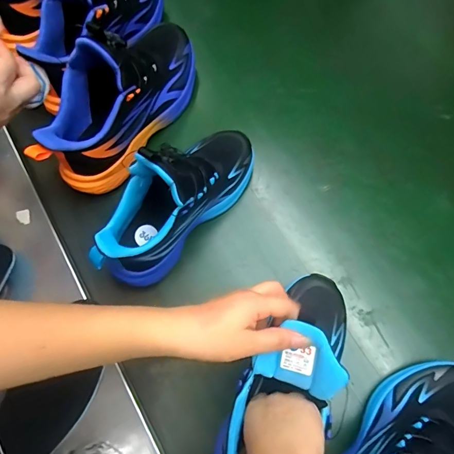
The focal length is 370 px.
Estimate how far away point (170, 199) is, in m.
0.374
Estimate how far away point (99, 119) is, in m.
0.417
